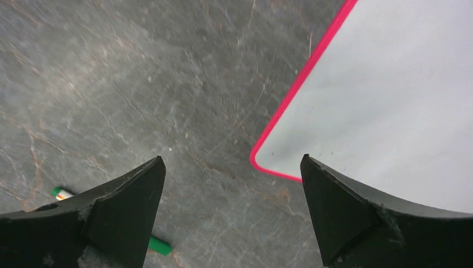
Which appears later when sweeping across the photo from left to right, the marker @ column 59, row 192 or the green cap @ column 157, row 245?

the green cap

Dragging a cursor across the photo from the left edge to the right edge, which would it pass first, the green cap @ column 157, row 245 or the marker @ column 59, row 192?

the marker

